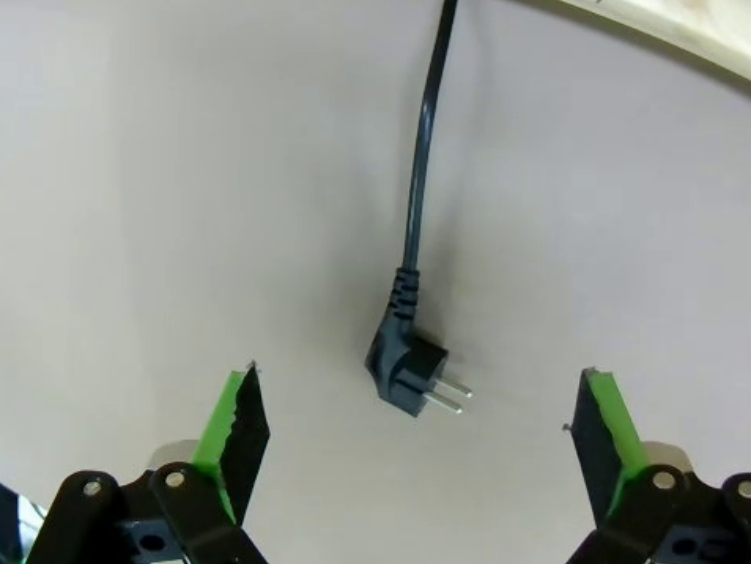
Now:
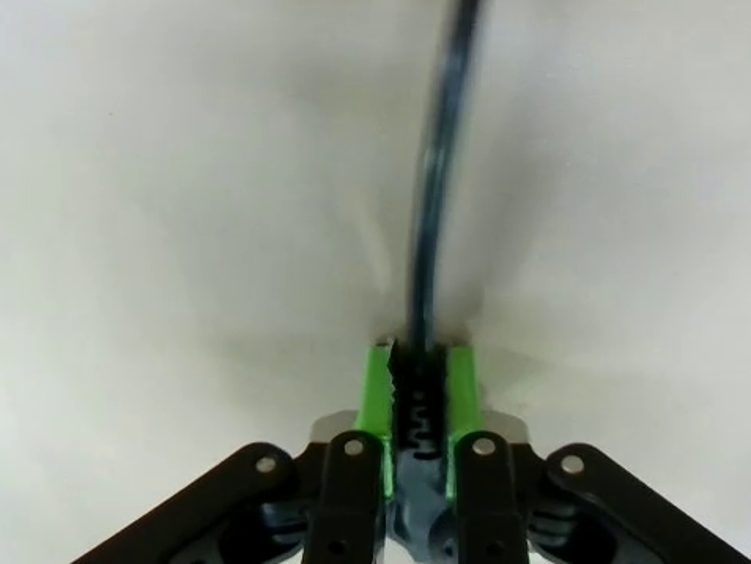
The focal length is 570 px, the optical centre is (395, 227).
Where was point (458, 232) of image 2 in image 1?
[438, 193]
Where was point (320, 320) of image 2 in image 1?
[362, 245]
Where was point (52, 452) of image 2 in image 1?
[162, 359]
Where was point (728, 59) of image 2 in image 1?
[579, 100]
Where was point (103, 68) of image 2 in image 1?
[254, 102]
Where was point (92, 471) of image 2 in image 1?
[190, 372]
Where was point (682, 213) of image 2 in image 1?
[560, 184]
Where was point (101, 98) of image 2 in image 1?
[251, 118]
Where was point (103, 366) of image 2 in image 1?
[221, 282]
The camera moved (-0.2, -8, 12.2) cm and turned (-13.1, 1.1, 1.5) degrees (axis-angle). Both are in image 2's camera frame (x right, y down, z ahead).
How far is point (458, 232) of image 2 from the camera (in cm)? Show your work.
Same point in image 1: (438, 193)
Lens distortion: small
Without the rotation = (438, 193) rotated by (13.1, -1.1, -1.5) degrees = (426, 57)
Shift in y = 57 - 232 = -175 px
Pixels from centre = 57 - 227 = -170 px
Depth = (focal length * move down - pixels from centre * move ahead) / shift = (570 * (-8) - (-170) * 12.2) / (-175) = (-4560 - (-2074)) / (-175) = -2486 / (-175) = 14.2 cm
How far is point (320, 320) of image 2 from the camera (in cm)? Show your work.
Same point in image 1: (362, 245)
Lens distortion: small
Without the rotation = (362, 245) rotated by (13.1, -1.1, -1.5) degrees = (349, 114)
Shift in y = 114 - 320 = -206 px
Pixels from centre = 114 - 227 = -113 px
Depth = (focal length * move down - pixels from centre * move ahead) / shift = (570 * (-8) - (-113) * 12.2) / (-206) = (-4560 - (-1378.6)) / (-206) = -3181.4 / (-206) = 15.4 cm
